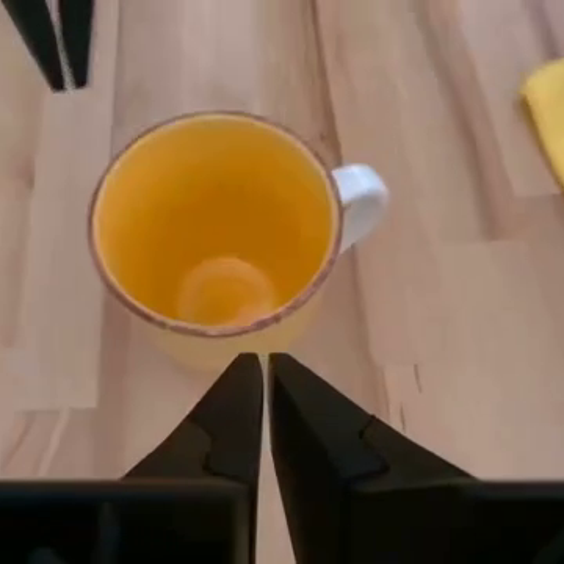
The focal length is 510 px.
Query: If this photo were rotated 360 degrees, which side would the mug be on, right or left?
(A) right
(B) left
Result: (B)
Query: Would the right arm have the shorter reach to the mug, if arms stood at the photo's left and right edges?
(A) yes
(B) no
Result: (B)
